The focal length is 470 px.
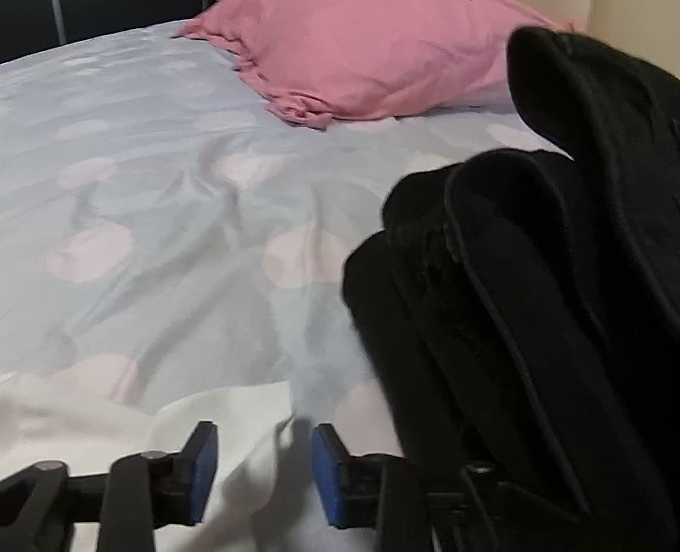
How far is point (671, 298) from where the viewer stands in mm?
94

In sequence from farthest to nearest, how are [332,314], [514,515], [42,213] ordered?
[42,213]
[332,314]
[514,515]

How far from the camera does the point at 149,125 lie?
548 mm

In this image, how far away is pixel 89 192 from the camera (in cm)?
41.9

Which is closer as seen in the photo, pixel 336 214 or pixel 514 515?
pixel 514 515

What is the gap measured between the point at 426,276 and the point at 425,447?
77mm

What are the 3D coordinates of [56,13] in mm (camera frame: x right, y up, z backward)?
(-1169, 1196, -1609)

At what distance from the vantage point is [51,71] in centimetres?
81.6

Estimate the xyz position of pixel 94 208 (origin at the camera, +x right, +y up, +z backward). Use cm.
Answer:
(-22.1, 6.6, -39.6)

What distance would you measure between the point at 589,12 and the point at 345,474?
0.800 meters

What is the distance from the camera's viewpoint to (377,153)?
1.611ft

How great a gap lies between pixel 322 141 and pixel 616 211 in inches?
16.65

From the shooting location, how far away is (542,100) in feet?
0.487

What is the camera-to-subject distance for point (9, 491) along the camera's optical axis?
0.067 metres

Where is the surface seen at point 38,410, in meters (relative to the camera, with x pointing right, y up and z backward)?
(-0.160, -0.070, -0.214)

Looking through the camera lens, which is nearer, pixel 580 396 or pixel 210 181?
pixel 580 396

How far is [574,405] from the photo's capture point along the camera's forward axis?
11.2cm

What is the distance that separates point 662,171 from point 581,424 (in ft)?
0.276

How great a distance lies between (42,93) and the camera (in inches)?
27.40

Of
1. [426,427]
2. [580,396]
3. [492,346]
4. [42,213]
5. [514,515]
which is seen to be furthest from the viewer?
[42,213]

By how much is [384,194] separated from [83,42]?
104.9cm

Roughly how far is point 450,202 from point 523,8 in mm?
600

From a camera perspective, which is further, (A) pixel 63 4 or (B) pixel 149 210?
(A) pixel 63 4
